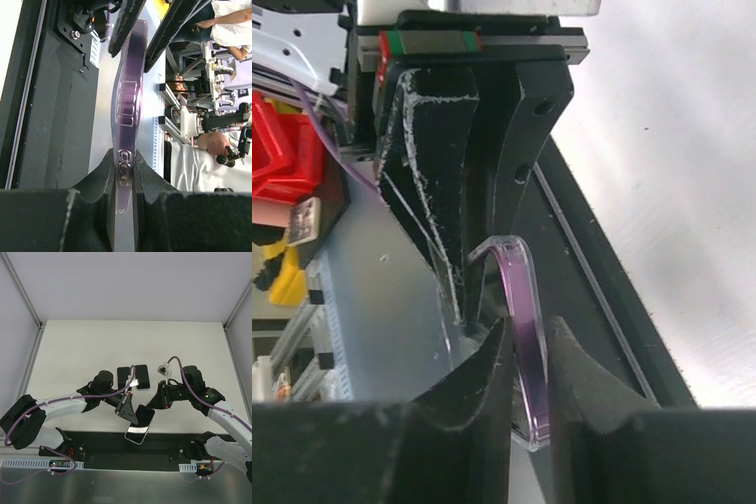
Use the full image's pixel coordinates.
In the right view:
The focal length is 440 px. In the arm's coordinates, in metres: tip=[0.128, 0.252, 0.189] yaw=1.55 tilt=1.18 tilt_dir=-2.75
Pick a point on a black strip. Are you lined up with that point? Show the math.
Black strip: pixel (623, 325)
Spot straight below the gripper: (530, 326)
Error right in the image: about -0.083 m (measured in the arm's xy plane; from this camera angle, the point appears right of the landing spot)
Error up in the image: about 0.003 m
Image right, in the arm's axes = (cos(yaw), sin(yaw)) = (cos(1.55), sin(1.55)) = (0.021, 1.000)
Image up, in the arm's axes = (-sin(yaw), cos(yaw)) = (-1.000, 0.021)
Move = error right * image right + error up * image up = -0.083 * (0.021, 1.000) + 0.003 * (-1.000, 0.021) = (-0.005, -0.083) m
New position = tip + move = (0.128, 0.252) + (-0.005, -0.083) = (0.123, 0.169) m
Distance to move = sqrt((-0.005)^2 + (-0.083)^2) = 0.083 m
Lined up (within 0.02 m)? 0.083 >= 0.02, so no
